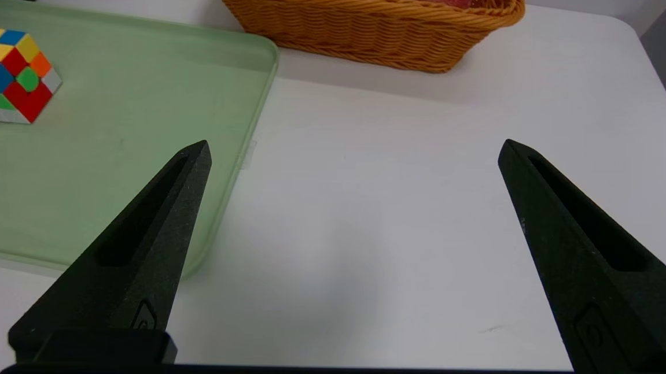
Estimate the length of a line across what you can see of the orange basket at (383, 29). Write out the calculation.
Actual span: about 25.9 cm
Edge pixels: (233, 15), (523, 15)
Span in the image = 523 - 233 = 290 px
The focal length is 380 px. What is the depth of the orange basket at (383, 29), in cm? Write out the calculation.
Distance = focal length * actual span / span in the image = 380 * 25.9 / 290 = 33.9 cm
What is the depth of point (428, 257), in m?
0.27
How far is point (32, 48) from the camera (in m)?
0.31
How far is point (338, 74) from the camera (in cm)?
37.9
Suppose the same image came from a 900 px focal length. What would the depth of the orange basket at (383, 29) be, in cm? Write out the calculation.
Distance = focal length * actual span / span in the image = 900 * 25.9 / 290 = 80.4 cm
